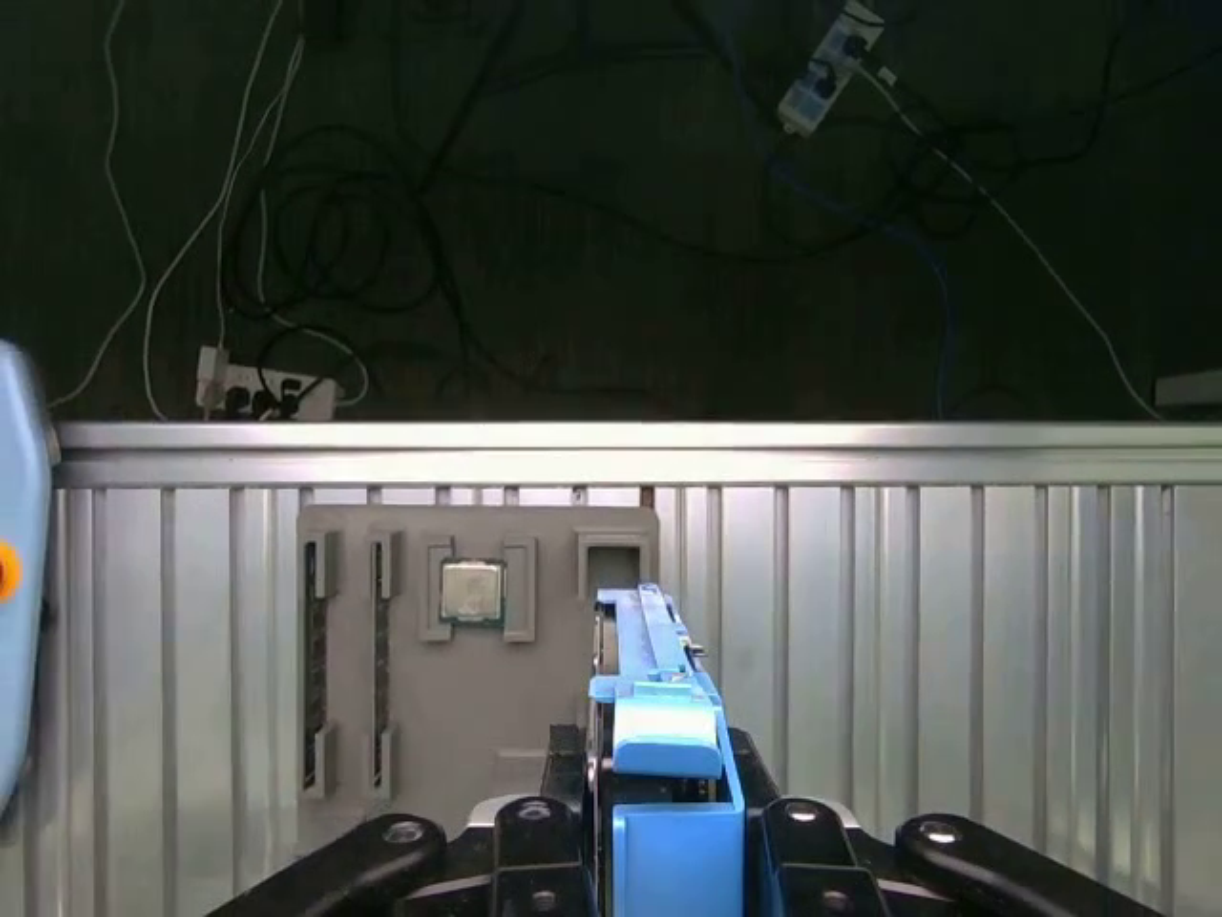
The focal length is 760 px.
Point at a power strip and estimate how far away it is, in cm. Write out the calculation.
Position in the image: (816, 90)
Opposite edges: (809, 57), (847, 83)
Span in pixels = √((847 - 809)² + (83 - 57)²) = 46 px
Actual span ≈ 7.9 cm
Distance = focal length · actual span / span in pixels = 760 · 7.9 / 46 = 130.5 cm
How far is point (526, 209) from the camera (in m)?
1.281
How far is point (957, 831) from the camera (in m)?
0.104
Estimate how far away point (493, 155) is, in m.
1.277
